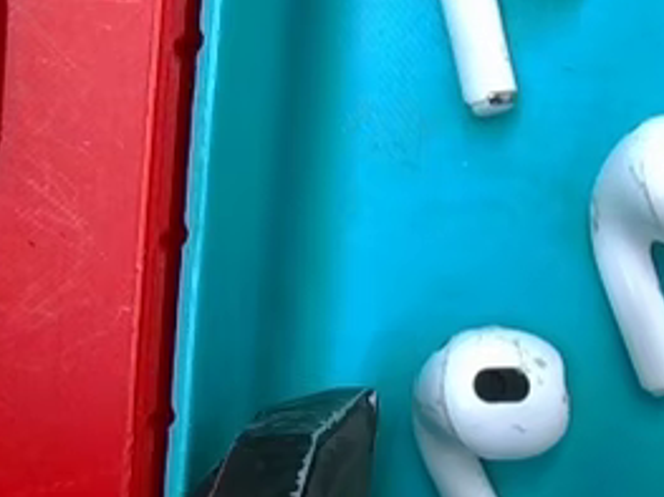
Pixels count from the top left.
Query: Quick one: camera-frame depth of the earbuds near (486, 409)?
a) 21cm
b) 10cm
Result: b)
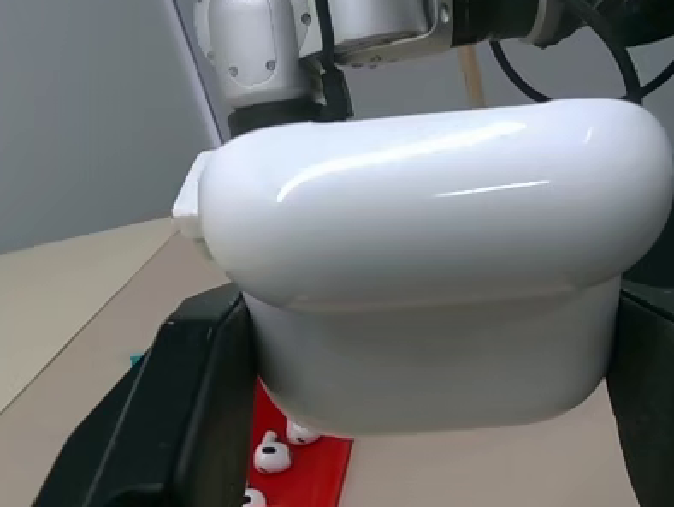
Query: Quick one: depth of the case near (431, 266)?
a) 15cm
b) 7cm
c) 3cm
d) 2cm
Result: b)
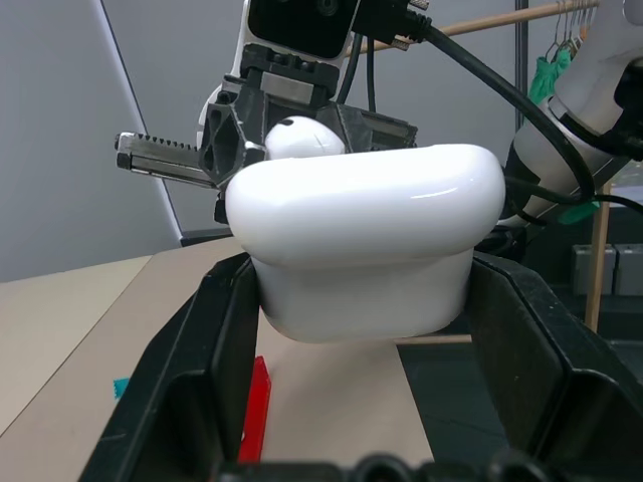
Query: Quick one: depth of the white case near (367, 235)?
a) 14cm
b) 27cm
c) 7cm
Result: c)
